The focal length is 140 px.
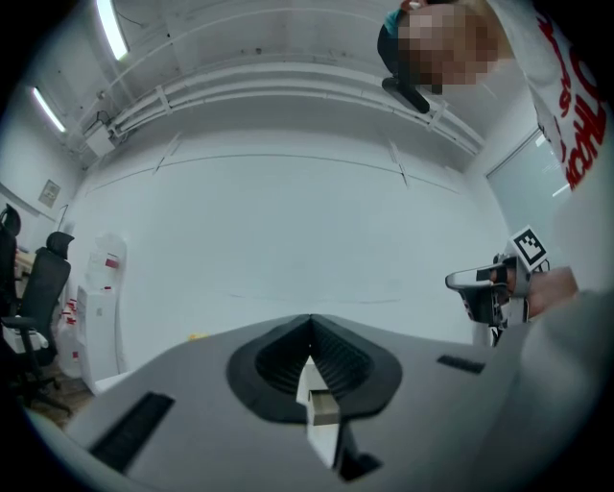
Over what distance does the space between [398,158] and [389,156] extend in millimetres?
91

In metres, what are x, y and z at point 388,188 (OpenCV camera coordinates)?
(0.629, -0.440, 1.005)

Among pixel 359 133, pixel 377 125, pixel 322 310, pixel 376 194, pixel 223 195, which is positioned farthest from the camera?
pixel 377 125

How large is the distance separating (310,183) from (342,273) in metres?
0.62

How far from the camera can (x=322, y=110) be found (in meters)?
1.37

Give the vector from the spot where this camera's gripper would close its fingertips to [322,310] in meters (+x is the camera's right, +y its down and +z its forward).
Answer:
(0.069, 0.277, 0.579)

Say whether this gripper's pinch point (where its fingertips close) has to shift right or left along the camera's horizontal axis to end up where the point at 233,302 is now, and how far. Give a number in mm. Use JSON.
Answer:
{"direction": "left", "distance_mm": 380}

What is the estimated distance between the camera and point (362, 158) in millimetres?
1085

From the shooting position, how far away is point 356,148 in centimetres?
117.3

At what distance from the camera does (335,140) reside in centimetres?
117.6

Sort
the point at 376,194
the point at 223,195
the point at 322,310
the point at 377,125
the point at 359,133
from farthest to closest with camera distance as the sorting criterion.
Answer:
1. the point at 377,125
2. the point at 359,133
3. the point at 376,194
4. the point at 223,195
5. the point at 322,310

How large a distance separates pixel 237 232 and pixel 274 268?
1.006 ft

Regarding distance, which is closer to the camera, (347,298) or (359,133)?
(347,298)

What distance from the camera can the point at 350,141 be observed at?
120.2cm

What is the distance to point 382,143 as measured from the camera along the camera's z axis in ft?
4.17

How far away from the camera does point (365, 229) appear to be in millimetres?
865

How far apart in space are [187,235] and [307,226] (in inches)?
29.25

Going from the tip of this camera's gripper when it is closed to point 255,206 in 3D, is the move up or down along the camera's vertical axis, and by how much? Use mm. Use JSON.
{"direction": "up", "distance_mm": 293}

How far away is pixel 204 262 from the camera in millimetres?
703

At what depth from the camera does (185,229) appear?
0.75 meters

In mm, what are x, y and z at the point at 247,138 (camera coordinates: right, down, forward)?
(-546, -963, 1082)

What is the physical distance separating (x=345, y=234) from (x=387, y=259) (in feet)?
0.98

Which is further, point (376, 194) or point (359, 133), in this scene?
point (359, 133)

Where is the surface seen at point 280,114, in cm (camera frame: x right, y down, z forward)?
(-29.7, -144.4, 126.9)

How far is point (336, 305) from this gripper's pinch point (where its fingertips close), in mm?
661

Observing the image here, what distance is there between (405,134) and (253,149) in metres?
1.94

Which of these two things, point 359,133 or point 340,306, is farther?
point 359,133
